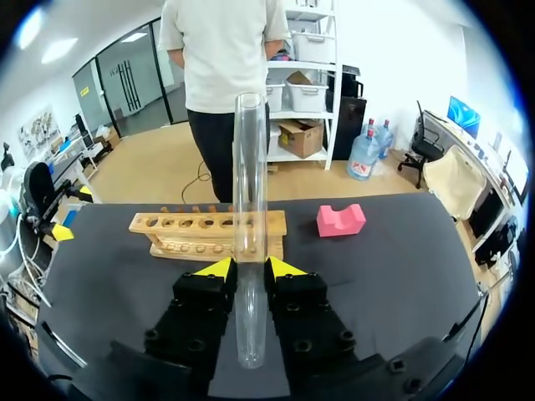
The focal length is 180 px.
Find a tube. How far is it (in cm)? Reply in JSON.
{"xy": [249, 117], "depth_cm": 11.9}
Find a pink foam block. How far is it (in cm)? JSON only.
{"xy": [346, 221], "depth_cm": 28.2}
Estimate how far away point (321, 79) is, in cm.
139.7
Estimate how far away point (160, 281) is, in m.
0.243
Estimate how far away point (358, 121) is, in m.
1.407
